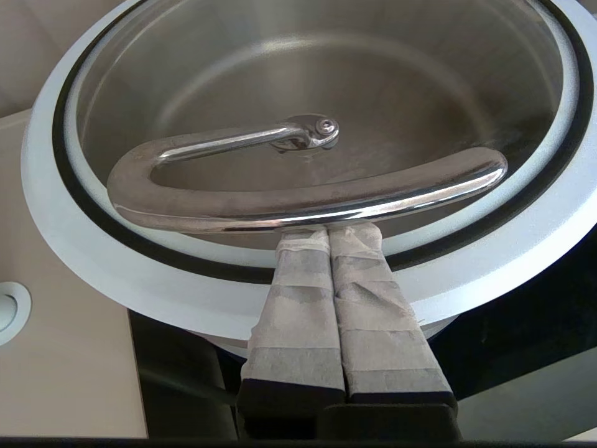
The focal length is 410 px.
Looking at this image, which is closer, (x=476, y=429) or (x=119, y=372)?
(x=476, y=429)

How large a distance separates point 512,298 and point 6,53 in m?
0.506

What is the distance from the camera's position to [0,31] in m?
0.370

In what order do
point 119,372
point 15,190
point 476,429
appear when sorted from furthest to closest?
point 15,190 → point 119,372 → point 476,429

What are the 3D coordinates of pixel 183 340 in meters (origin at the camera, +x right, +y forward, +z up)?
(-0.090, 0.314, -0.091)

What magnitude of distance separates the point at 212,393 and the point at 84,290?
14.6 centimetres

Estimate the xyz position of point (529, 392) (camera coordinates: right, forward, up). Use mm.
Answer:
(160, 279, -117)

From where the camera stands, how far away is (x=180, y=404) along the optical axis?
29.2 cm

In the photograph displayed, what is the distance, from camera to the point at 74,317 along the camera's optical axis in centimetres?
33.0

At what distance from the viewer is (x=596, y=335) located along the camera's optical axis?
29.3 centimetres

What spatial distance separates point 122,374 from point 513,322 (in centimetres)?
29.8

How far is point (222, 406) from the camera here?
289 millimetres

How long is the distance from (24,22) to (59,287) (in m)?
0.250

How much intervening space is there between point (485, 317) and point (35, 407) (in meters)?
0.347

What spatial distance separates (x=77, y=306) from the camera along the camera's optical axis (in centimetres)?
33.4

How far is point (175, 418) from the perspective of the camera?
0.287 meters

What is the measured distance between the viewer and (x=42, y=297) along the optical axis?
341 mm

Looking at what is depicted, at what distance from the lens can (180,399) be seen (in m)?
0.293

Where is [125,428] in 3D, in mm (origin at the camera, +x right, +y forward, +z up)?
(-126, 286, -148)

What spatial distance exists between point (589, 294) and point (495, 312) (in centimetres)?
7.3

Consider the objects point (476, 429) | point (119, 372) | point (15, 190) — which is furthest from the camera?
point (15, 190)

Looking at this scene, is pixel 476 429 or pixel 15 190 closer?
pixel 476 429
